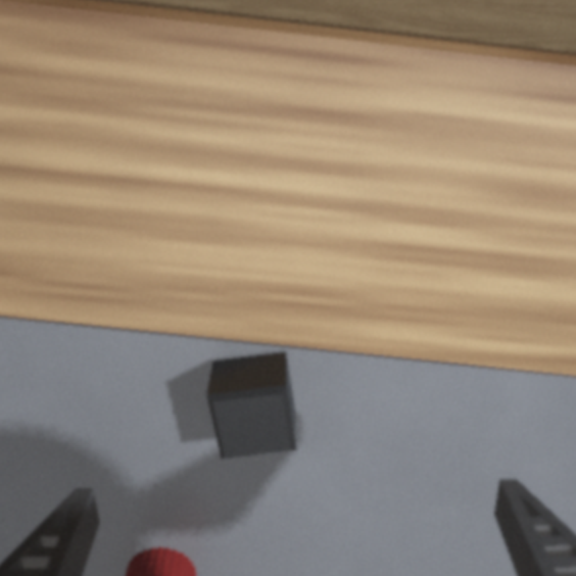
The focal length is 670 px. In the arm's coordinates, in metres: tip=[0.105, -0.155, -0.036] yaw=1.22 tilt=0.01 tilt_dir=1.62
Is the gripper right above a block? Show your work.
Block: at (251, 406)
Spot straight below the gripper: (292, 349)
Error right in the image ≈ -0.011 m
Error up in the image ≈ -0.004 m
Image right, in the arm's axes = (cos(yaw), sin(yaw)) = (cos(1.22), sin(1.22)) = (0.344, 0.939)
Image up, in the arm's axes = (-sin(yaw), cos(yaw)) = (-0.939, 0.344)
Move = error right × image right + error up × image up = -0.011 × (0.344, 0.939) + (-0.004) × (-0.939, 0.344) = (0.000, -0.012) m
New position = tip + move = (0.105, -0.155) + (0.000, -0.012) = (0.105, -0.167) m
Length of the move = √(0.000² + (-0.012)²) = 0.012 m
Lined up (within 0.02 m)? 0.012 < 0.02, so yes
